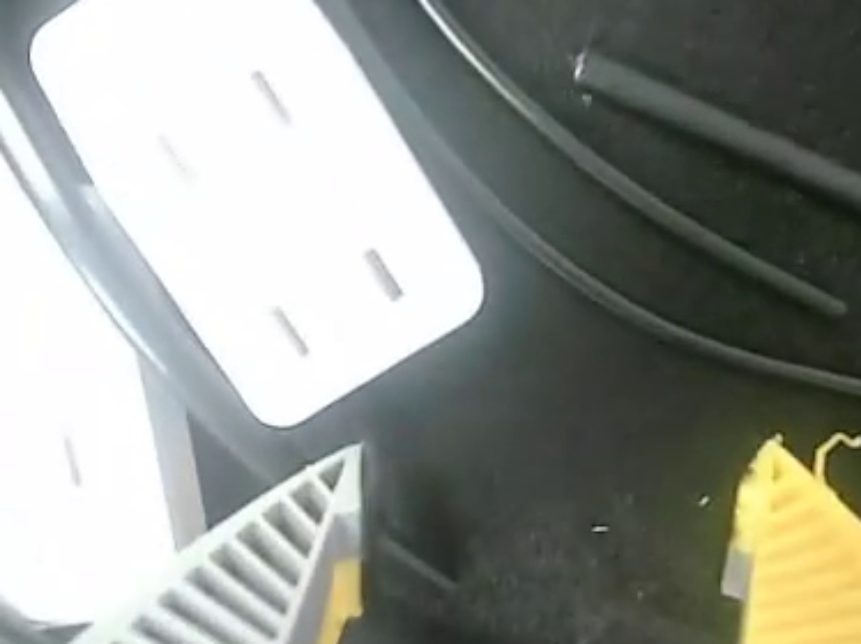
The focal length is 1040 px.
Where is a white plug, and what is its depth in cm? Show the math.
Pixel: (235, 139)
Edges: (116, 217), (361, 69)
Apparent span = √((361 − 116)² + (217 − 69)²) = 286 px
Actual span ≈ 3.3 cm
Distance from the camera = focal length × actual span ÷ apparent span = 1040 × 3.3 ÷ 286 = 12.0 cm
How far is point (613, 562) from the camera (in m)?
0.149
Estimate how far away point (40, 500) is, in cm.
12.8
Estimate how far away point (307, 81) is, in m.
0.118
